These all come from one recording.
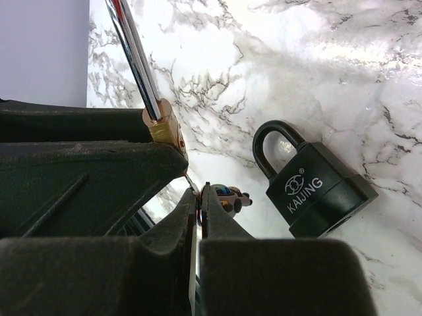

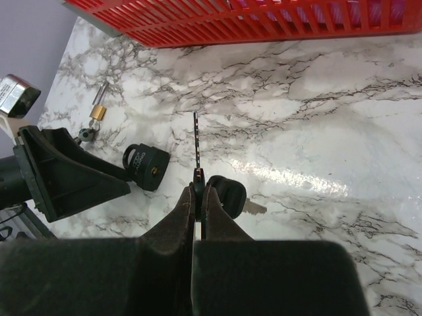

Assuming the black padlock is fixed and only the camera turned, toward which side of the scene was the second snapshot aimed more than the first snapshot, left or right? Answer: Right.
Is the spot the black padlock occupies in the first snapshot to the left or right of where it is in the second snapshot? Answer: Right.
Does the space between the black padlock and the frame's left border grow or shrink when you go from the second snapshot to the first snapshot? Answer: Grow.
